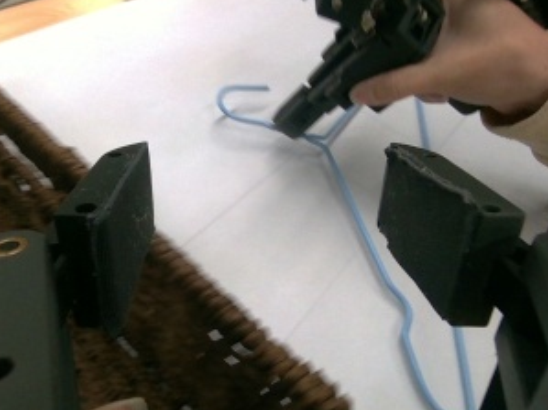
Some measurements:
What depth would a depth sensor at the camera report for the surface at [358, 88]?
1) 0.267 meters 2) 0.487 meters
1

How much distance lies between the surface at [219, 246] and the surface at [358, 88], point to point?
1) 0.141 meters 2) 0.228 meters 3) 0.369 meters
1

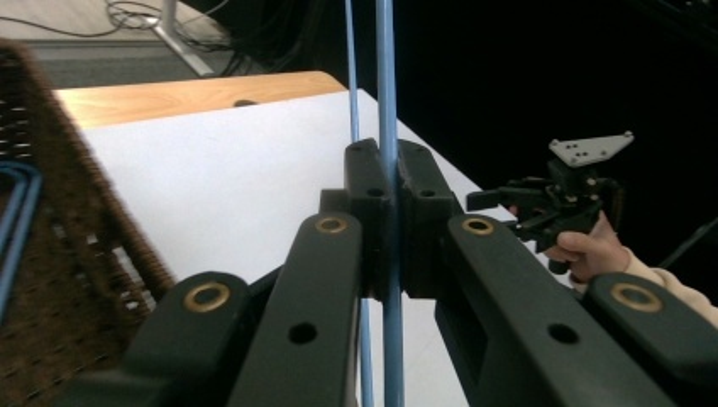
What depth would a depth sensor at the camera report for the surface at [632, 289]?
1) 0.035 meters 2) 0.062 meters
2

How much distance lies between the surface at [325, 280] and the surface at [300, 353], point to point?
1) 0.027 meters 2) 0.015 meters
2

